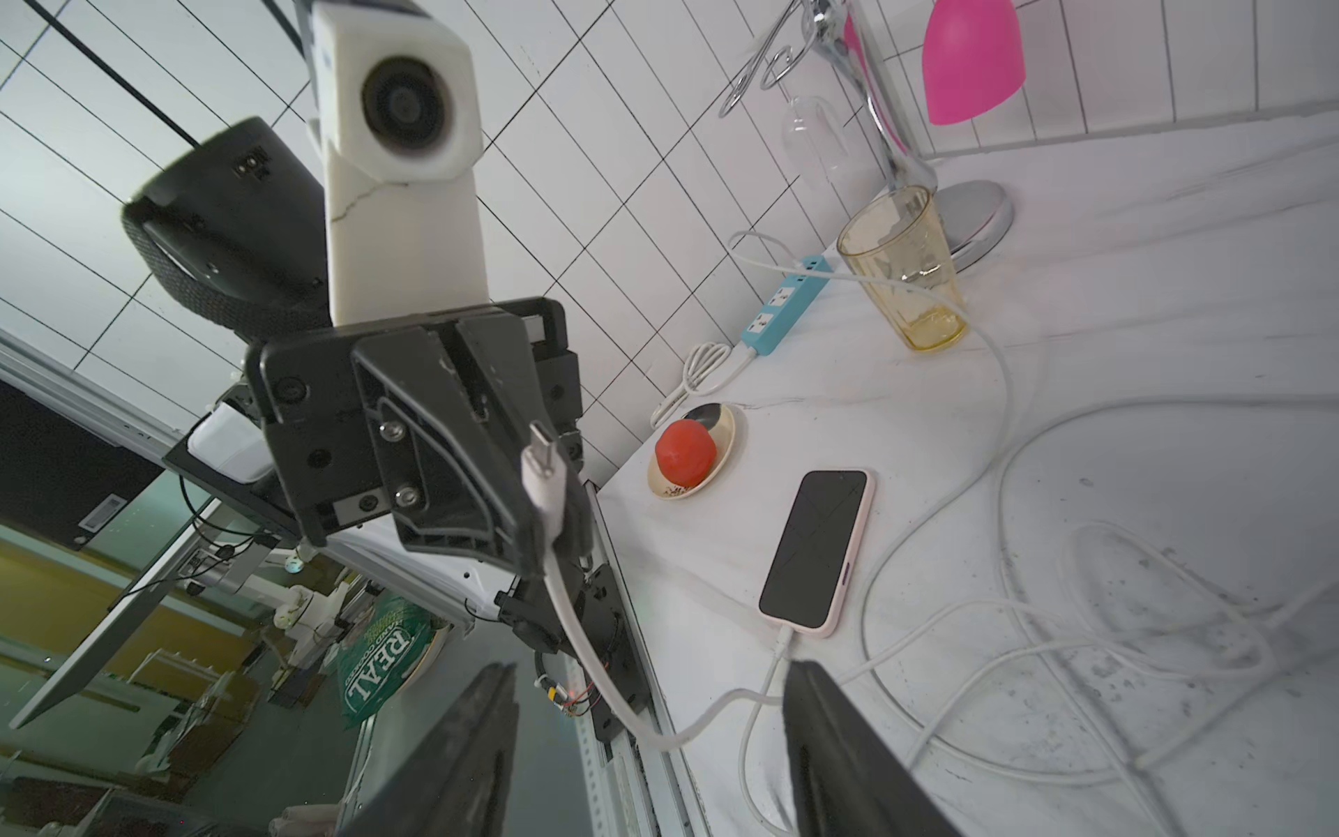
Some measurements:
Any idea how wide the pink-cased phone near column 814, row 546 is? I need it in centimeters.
roughly 7.3 centimeters
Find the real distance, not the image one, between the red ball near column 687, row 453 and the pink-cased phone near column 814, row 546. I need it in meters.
roughly 0.205 meters
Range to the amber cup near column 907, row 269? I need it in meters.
roughly 0.427 meters
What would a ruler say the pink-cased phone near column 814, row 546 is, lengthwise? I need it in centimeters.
roughly 14.9 centimeters
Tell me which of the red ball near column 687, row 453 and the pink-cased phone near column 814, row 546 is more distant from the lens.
the red ball
